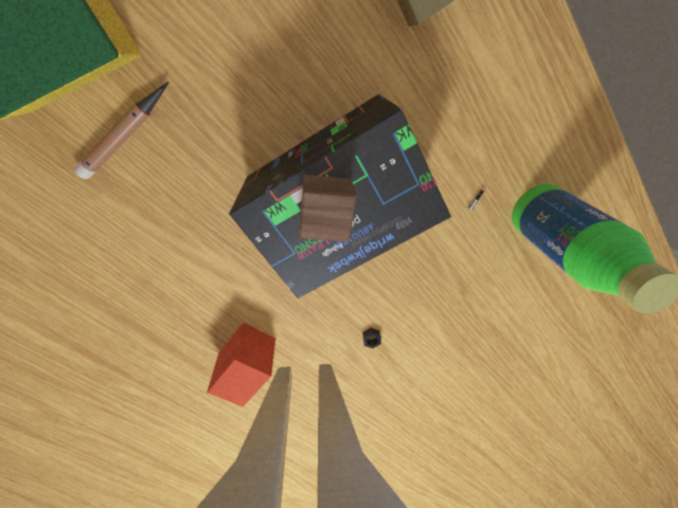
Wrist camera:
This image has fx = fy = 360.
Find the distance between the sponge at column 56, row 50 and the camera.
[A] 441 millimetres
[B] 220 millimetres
B
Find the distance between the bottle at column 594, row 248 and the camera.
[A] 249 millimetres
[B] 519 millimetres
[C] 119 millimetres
A
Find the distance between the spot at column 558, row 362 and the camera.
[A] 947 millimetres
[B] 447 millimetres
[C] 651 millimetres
B
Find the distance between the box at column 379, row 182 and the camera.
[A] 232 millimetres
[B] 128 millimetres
A
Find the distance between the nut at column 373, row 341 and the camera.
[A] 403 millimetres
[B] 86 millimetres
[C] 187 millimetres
A
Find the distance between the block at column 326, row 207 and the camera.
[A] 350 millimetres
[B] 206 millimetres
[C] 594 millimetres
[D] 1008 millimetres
B
